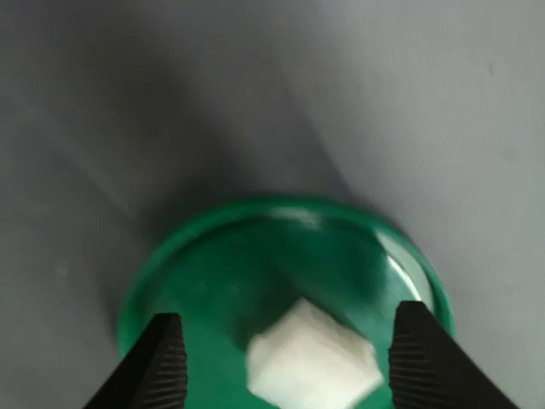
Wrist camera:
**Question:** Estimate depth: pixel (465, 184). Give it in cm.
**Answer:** 12.1 cm

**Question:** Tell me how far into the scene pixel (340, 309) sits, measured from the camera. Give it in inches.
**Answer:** 5.3 in

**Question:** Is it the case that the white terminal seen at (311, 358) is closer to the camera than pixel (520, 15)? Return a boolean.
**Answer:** false

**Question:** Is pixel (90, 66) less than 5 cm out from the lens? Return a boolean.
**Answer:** false

